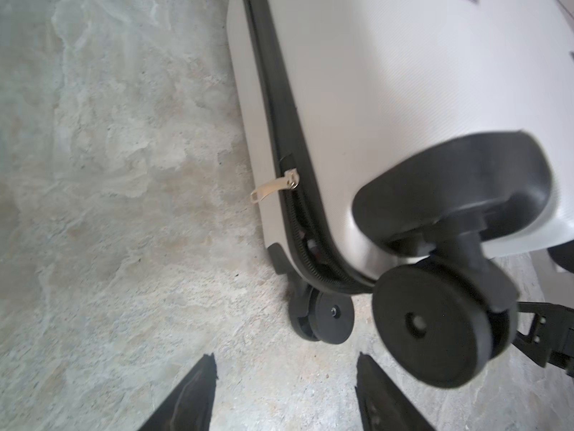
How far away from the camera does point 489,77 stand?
0.366 feet

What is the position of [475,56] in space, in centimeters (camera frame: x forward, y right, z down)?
(11.3, 8.6, -6.7)

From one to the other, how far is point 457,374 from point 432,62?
133mm

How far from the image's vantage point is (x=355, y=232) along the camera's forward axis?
0.485 feet

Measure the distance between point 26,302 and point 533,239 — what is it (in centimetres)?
33.0

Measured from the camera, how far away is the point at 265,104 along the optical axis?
205mm

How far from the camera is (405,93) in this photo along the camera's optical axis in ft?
0.373

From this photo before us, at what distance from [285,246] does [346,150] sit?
0.091 meters

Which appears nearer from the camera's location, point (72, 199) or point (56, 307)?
point (56, 307)

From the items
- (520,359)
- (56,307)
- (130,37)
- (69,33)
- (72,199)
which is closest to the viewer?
(56,307)

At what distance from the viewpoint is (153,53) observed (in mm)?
282

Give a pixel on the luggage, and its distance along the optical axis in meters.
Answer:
(400, 93), 0.115 meters

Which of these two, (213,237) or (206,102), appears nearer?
(213,237)

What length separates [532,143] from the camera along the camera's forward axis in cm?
10.9

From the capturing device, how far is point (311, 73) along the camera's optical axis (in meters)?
0.158

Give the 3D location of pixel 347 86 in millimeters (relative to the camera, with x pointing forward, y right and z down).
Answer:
(135, 33, -66)

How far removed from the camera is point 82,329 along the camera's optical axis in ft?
0.601

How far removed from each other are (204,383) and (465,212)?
122 millimetres
